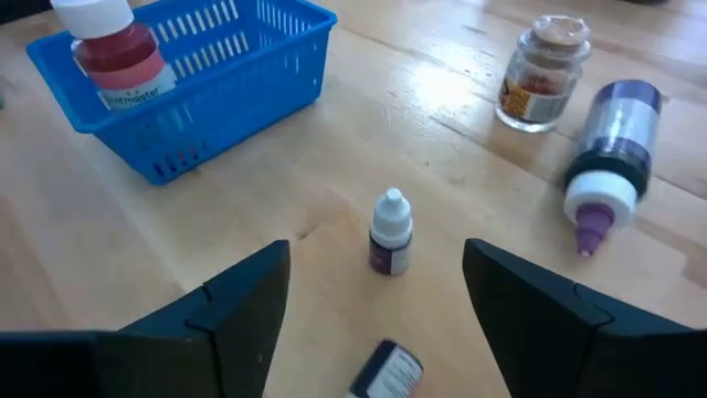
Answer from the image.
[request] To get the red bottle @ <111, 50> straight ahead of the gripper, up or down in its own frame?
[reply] Up
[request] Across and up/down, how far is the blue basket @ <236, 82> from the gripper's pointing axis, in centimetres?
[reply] Left 7.3 cm, up 4.6 cm
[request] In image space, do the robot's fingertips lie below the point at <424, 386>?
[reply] No
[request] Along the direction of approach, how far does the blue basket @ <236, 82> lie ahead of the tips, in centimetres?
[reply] 11.0 cm
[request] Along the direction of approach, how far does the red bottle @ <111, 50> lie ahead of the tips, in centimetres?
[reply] 7.5 cm
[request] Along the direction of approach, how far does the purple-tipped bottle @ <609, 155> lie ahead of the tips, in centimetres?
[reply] 6.9 cm
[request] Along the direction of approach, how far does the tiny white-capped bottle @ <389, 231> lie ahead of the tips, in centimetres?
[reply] 3.6 cm
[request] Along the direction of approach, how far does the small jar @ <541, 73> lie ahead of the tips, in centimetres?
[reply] 11.6 cm
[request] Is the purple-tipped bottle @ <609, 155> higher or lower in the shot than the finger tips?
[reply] Higher
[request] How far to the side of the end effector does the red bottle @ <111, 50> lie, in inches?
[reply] Left 4.6 in
